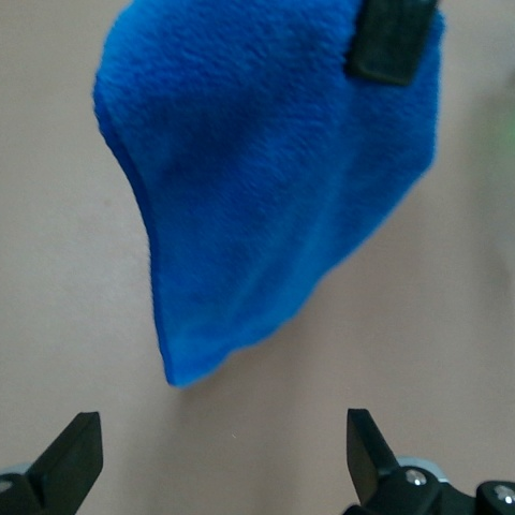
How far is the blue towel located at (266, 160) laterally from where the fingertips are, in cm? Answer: Right: 1.5 centimeters.
